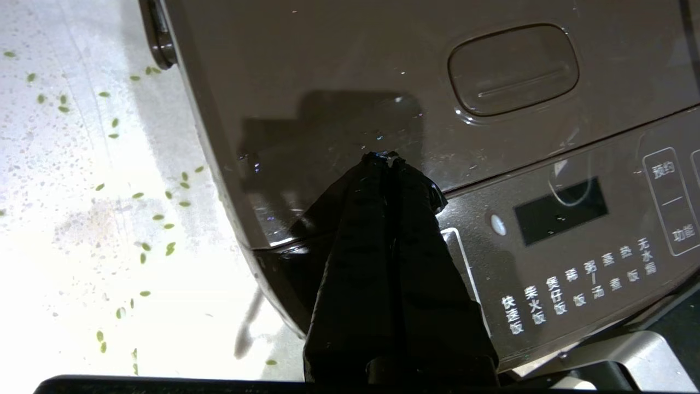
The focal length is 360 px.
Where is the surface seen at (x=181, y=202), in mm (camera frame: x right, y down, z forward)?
(-148, -1, 311)

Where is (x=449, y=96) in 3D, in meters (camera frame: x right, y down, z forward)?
(0.046, -0.050, 0.164)

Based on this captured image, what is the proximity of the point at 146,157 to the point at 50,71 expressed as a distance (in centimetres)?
11.1

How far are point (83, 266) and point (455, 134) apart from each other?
1.009 ft

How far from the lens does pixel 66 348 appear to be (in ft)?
0.91

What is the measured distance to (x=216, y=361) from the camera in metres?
0.30

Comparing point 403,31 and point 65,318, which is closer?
point 403,31

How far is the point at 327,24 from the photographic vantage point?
6.18 inches

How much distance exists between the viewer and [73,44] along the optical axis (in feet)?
1.03

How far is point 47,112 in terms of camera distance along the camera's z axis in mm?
303

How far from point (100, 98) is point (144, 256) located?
146 mm

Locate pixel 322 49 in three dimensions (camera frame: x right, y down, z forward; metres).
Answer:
(-0.012, -0.068, 0.155)

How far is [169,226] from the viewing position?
0.31 metres

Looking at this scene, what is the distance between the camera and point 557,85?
0.561 feet

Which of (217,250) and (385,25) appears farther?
(217,250)

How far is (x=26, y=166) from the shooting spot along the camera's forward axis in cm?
29.3

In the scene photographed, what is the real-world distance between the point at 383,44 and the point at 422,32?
0.02 m

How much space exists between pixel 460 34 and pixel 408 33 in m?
0.03

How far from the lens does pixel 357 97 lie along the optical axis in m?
0.16

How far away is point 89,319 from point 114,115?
0.17m
